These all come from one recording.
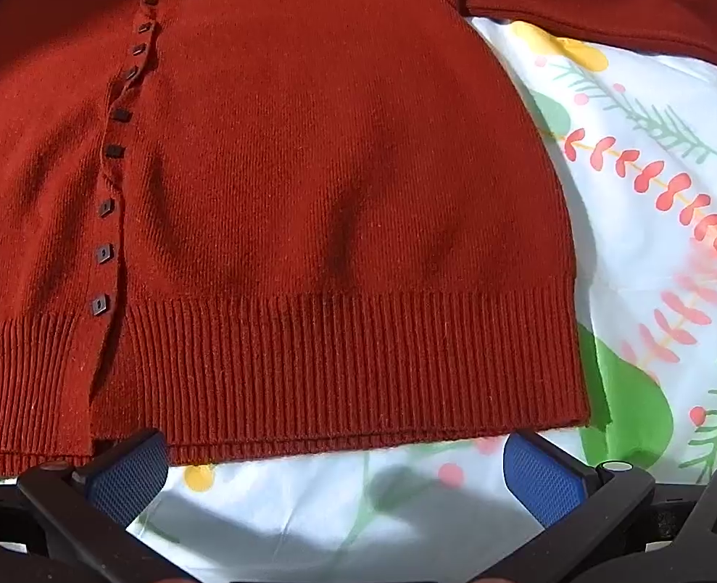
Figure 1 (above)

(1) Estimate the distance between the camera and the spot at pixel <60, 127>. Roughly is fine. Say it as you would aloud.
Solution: Two hundred eighty-five millimetres.
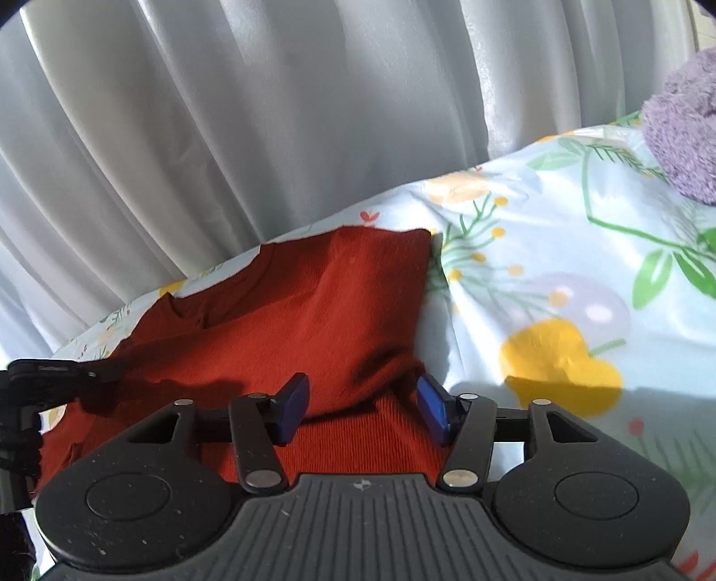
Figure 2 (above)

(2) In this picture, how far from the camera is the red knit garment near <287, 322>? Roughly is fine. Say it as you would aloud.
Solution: Two hundred eighty-four millimetres.
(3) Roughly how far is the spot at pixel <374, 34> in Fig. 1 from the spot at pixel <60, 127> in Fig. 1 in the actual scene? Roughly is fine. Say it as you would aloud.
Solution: Two hundred eleven millimetres.
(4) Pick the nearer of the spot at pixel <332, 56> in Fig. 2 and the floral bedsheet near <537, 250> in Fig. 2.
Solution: The floral bedsheet near <537, 250> in Fig. 2.
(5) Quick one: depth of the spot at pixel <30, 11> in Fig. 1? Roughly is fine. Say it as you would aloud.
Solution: Three hundred fifty-seven millimetres.
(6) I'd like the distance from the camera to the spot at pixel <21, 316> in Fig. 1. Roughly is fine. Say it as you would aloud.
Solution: Two hundred twenty-six millimetres.
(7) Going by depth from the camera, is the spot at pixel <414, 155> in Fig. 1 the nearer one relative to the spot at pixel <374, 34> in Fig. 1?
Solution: Yes.
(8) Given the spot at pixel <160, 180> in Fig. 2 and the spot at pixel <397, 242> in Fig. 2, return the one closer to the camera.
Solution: The spot at pixel <397, 242> in Fig. 2.
